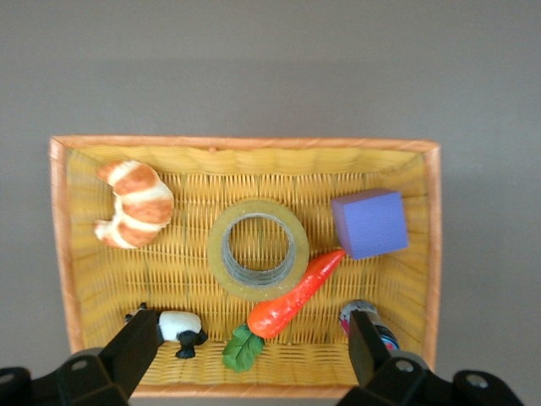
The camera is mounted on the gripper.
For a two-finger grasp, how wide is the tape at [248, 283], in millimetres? 109 millimetres
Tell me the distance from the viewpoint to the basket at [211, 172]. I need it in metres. 0.385 metres
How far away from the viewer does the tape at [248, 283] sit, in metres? 0.363 metres
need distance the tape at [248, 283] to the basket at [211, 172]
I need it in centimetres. 13.4 centimetres
